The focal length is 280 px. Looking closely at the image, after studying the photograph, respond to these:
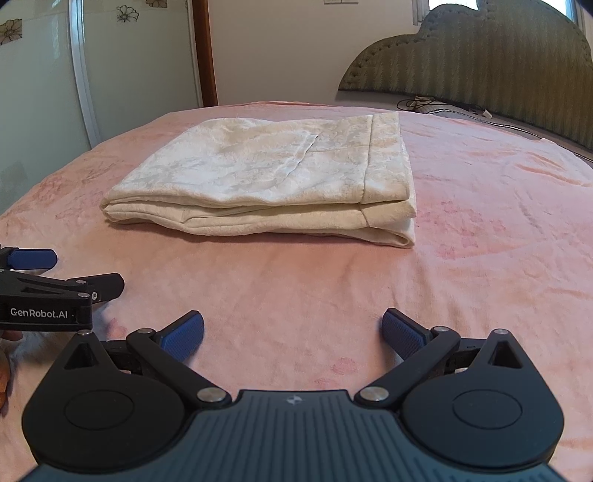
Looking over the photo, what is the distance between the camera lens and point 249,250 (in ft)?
0.609

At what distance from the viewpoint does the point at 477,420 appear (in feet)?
0.135

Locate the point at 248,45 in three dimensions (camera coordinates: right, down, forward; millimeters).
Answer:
(-268, -1129, 1214)

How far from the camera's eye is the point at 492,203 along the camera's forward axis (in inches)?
9.15

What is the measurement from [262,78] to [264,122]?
1292mm

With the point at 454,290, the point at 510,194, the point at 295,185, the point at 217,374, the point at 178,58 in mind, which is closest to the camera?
the point at 217,374

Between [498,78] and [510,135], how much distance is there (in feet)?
2.785

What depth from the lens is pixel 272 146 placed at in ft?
0.936

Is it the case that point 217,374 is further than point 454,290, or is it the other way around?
point 454,290

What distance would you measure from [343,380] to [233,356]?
0.174 feet

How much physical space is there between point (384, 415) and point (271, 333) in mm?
92

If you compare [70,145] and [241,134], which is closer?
[241,134]

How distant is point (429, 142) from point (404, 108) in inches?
37.24

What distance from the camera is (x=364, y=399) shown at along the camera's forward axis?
0.056 m

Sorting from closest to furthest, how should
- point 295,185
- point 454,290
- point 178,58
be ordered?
point 454,290 < point 295,185 < point 178,58

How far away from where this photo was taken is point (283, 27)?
111.3 cm

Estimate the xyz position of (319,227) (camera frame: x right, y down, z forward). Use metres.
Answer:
(0.014, -0.015, 0.181)

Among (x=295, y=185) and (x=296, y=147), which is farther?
(x=296, y=147)

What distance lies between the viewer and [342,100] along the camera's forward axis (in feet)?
4.239

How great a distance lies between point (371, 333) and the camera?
13.2 cm

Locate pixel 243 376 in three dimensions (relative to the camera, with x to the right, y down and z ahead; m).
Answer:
(-0.025, 0.057, 0.116)

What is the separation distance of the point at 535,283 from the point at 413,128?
40.8 centimetres

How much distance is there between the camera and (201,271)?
0.172 metres
